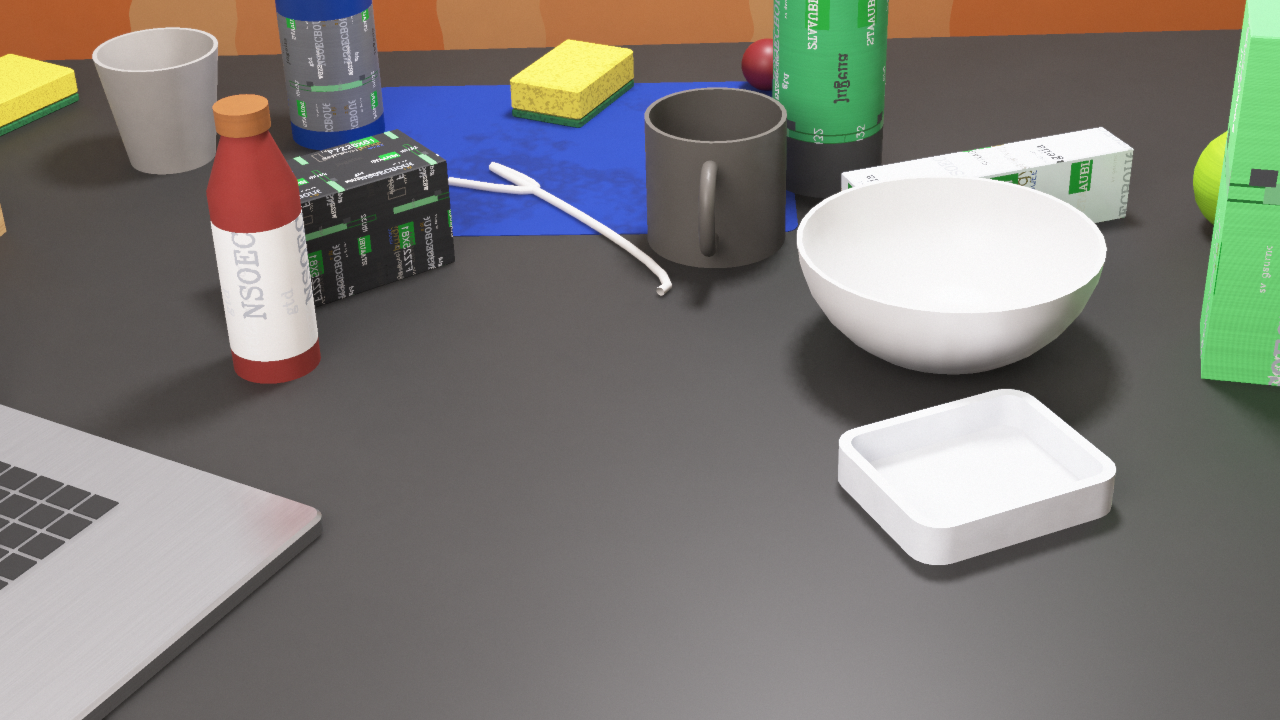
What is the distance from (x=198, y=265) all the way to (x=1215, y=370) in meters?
0.63

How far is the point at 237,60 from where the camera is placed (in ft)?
5.00

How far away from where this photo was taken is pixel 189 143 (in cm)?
132.4

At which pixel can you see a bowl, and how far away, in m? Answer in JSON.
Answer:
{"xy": [949, 268], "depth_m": 1.140}

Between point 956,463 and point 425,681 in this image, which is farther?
point 956,463

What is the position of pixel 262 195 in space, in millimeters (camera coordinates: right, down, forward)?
(-207, -90, 1019)

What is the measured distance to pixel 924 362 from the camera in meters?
1.03

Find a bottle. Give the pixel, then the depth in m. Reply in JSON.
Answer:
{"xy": [260, 247], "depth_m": 1.031}

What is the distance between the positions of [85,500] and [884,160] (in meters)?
0.62

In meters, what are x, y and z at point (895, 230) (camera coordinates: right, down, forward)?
(0.157, -0.079, 1.142)

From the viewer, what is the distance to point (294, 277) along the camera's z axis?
3.449 feet

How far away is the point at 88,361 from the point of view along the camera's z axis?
3.618 ft

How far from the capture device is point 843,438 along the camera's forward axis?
3.175 feet

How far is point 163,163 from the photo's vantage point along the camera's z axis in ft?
4.35

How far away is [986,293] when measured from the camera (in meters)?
1.13

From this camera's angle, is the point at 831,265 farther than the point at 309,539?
Yes

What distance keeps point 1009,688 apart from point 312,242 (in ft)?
1.71

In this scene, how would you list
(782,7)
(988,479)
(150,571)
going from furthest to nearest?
(782,7) → (988,479) → (150,571)

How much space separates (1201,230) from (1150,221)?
0.03m
